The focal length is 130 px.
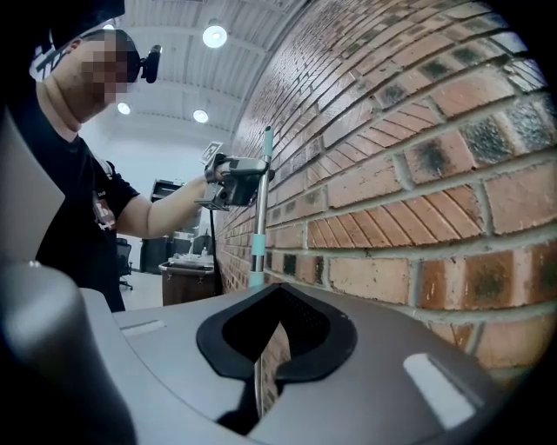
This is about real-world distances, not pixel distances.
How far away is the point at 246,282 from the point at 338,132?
577mm

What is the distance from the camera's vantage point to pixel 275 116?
515mm

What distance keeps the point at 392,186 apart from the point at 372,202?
0.030 metres

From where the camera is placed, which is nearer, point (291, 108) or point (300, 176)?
point (300, 176)

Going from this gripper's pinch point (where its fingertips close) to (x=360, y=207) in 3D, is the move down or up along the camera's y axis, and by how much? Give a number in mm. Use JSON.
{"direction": "up", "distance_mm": 69}

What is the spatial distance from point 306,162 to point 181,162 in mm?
5442

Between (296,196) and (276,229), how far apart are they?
0.107 metres

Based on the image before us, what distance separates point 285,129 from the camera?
1.294 ft

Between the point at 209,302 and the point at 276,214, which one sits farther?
the point at 276,214

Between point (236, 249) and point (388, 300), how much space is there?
2.430 feet

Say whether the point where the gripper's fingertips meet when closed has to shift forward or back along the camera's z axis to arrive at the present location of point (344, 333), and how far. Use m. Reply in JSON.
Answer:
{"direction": "back", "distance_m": 0.066}

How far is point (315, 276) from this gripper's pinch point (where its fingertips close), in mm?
126

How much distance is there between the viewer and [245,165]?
10.02 inches

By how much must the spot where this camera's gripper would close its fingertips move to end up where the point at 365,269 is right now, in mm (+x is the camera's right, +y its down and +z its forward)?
(109, 8, 32)

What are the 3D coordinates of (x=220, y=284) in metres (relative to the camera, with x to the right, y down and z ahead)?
(-0.607, 0.652, 1.170)

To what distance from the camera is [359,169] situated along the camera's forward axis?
0.536ft

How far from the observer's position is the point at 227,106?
357.0 cm

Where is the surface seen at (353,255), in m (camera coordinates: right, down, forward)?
(0.095, 0.047, 0.156)

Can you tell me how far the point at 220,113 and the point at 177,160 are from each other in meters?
2.315

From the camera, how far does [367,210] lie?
0.148m

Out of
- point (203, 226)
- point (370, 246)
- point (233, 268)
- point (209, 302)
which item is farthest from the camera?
point (203, 226)

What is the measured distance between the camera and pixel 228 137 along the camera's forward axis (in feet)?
15.617

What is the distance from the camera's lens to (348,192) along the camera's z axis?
0.176m

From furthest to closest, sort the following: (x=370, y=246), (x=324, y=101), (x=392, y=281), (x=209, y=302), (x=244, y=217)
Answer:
(x=244, y=217) → (x=324, y=101) → (x=370, y=246) → (x=392, y=281) → (x=209, y=302)

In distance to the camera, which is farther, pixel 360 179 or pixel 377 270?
pixel 360 179

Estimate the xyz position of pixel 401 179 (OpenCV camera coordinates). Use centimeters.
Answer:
(13.4, -4.5, 11.3)

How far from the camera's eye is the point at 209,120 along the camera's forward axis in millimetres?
4015
